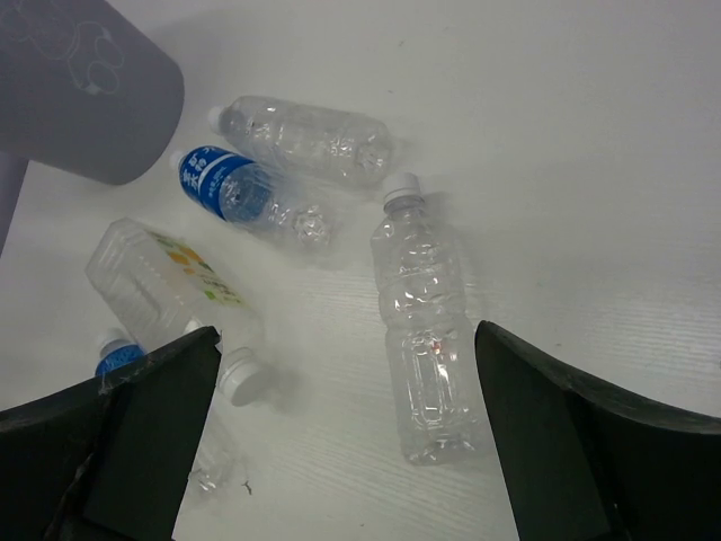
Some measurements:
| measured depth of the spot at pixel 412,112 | 15.8in |
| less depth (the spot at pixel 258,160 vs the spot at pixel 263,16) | the spot at pixel 258,160 |
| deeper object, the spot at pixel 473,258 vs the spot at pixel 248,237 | the spot at pixel 248,237 |
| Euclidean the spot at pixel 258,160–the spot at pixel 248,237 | 3.2in |
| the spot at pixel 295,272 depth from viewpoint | 16.6in |
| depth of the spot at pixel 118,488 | 3.4in |
